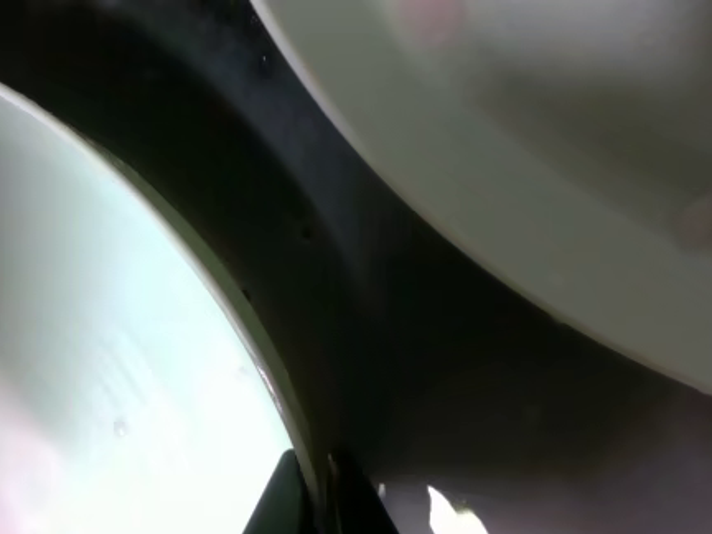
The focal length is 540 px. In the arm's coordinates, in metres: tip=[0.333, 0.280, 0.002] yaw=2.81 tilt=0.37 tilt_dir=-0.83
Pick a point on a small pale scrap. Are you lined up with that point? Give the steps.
Small pale scrap: at (457, 528)
Spot straight below the gripper: (319, 464)
Offset right in the picture: about 0.026 m
Offset up in the picture: about -0.009 m
Picture right, in the arm's axes = (cos(yaw), sin(yaw)) = (cos(2.81), sin(2.81)) = (-0.946, 0.326)
Picture up, in the arm's axes = (-sin(yaw), cos(yaw)) = (-0.326, -0.946)
Move = offset right * picture right + offset up * picture up = 0.026 * (-0.946, 0.326) + (-0.009) * (-0.326, -0.946) = (-0.022, 0.017) m
New position = tip + move = (0.333, 0.280) + (-0.022, 0.017) = (0.311, 0.297) m
Distance to move = sqrt((-0.022)^2 + 0.017^2) = 0.028 m
Lined up (within 0.02 m)? 0.028 >= 0.02, so no
